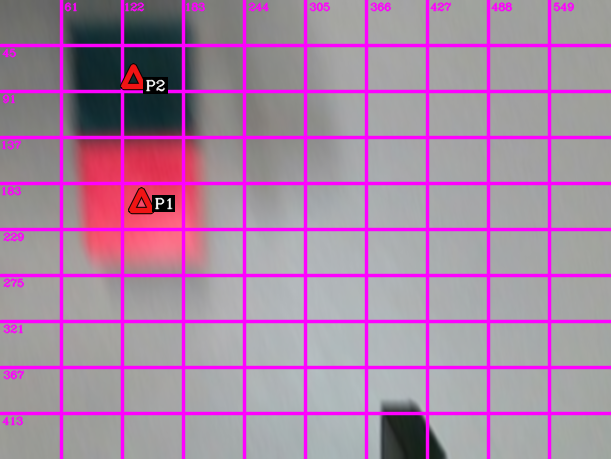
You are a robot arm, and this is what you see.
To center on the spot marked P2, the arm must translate left.
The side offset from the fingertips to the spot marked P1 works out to 0.009 meters to the left.
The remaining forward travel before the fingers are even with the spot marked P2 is 0.085 meters.
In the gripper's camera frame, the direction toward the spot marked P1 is up.
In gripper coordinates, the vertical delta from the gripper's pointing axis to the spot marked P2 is 0.075 meters up.
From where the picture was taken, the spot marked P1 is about 0.206 meters away.
